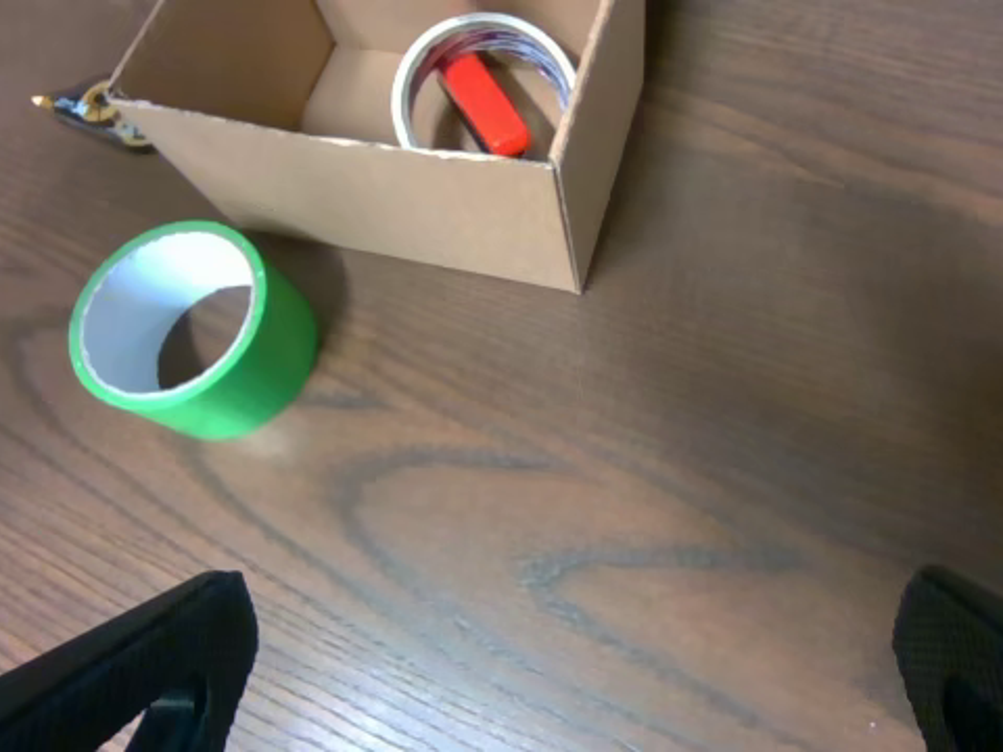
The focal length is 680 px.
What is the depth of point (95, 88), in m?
0.397
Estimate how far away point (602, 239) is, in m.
0.335
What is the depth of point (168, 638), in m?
0.079
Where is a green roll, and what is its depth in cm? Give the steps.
Pixel: (189, 260)
Edge pixels: (110, 257), (271, 418)
Size in pixels = sqrt((271 - 110)^2 + (418 - 257)^2) = 228 px
Real size ≈ 9.9 cm
Distance from the camera = focal length * real size / size in pixels = 680 * 9.9 / 228 = 29.5 cm
